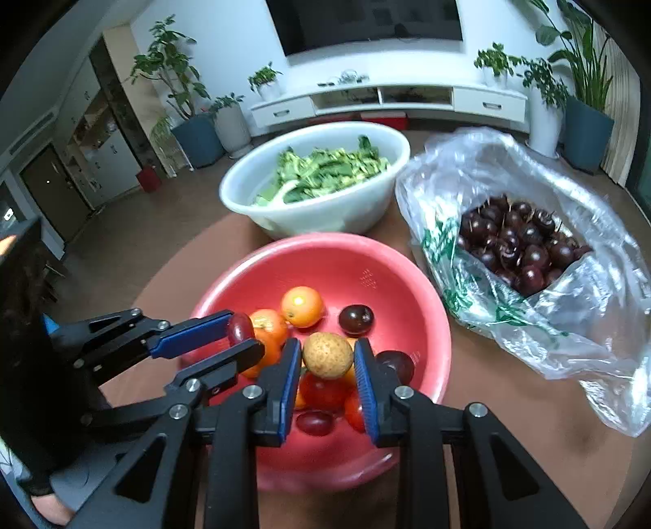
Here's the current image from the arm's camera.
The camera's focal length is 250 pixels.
**Question:** Find a grape. Give the pixel, then the depth in inches.
**Answer:** (240, 328), 5 in

**Question:** i need the depth for the spot at (251, 134)
A rough figure will do.
**Answer:** 79 in.

**Question:** Distance of the spot at (499, 210) from the lens? A rough figure will do.
**Answer:** 9 in.

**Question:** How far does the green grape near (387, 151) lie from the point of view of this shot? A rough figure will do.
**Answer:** This photo doesn't show any green grape.

**Question:** Locate a red bowl and estimate the distance from the camera (inches).
**Answer:** (407, 265), 7 in

